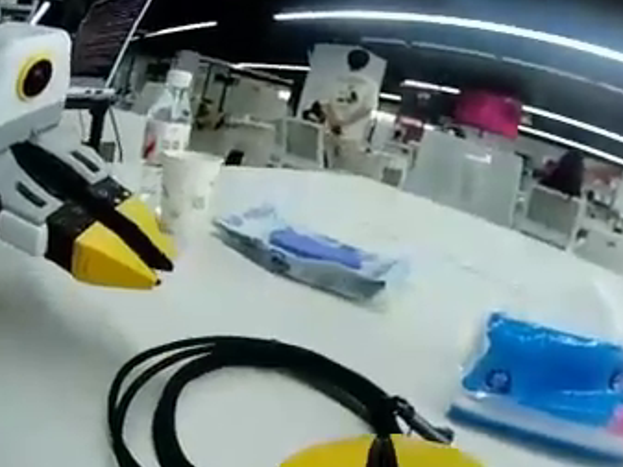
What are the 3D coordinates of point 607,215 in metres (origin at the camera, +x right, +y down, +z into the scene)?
(3.896, -0.326, 4.162)

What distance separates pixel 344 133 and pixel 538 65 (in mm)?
3209

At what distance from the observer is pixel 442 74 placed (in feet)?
16.32

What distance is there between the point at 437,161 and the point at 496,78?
4.14 metres

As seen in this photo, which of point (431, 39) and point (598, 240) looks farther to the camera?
point (431, 39)

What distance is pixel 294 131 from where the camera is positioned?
3136 mm

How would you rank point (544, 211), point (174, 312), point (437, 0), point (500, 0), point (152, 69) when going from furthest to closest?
1. point (152, 69)
2. point (437, 0)
3. point (500, 0)
4. point (544, 211)
5. point (174, 312)

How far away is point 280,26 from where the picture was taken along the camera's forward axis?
16.844 ft

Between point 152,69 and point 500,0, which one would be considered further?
point 152,69

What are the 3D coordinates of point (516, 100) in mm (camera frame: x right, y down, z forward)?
(1867, -1300, 3183)

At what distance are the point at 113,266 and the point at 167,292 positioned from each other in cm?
11.8

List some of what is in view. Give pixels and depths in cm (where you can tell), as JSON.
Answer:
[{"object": "blue tissue pack", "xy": [553, 383], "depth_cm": 19.4}, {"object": "plastic bottle", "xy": [176, 119], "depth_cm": 44.4}, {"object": "paper cup", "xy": [189, 192], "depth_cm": 40.2}, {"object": "flat blue packet", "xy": [304, 248], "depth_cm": 41.0}, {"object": "black cable", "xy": [228, 349]}]

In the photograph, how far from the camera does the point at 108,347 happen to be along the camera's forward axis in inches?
8.33

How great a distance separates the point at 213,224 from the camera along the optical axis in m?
0.44

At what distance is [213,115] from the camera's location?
5415mm

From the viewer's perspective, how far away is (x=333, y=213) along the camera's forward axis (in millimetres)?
688

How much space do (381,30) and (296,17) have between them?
118.1 centimetres

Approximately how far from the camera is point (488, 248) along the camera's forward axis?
704 mm
